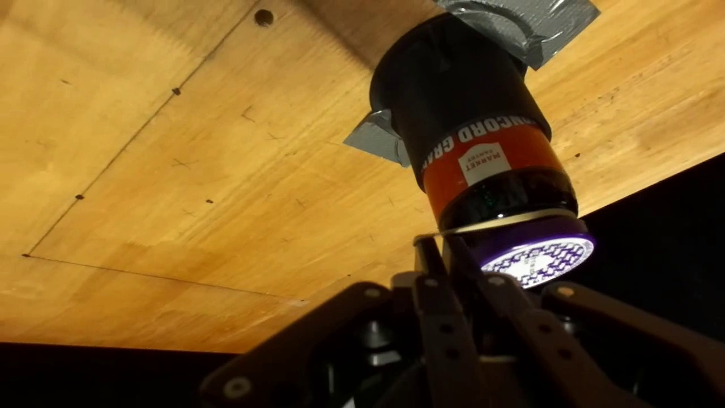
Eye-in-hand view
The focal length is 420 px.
- the point at 691,337 further from lens than the point at 399,84
Write 1 for yes and 0 for no.
= 0
- Need the closer of the point at 465,153 and the point at 145,345 to the camera.
= point at 465,153
- Please compute the straight-line distance between the point at 465,153 and the point at 691,337. Report lengths in centimeters. Number only.
= 12.3
- Does the gap between the lens and the point at 120,31 exceed 37 cm? Write 1 for yes and 0 for no.
= 0
- What is the distance between the camera and the point at 400,42? Report lengths in centimeters. Number only.
= 23.9
- How far away from the viewer does the point at 493,292 sit? Report lengths in centimeters. Number only.
= 12.3
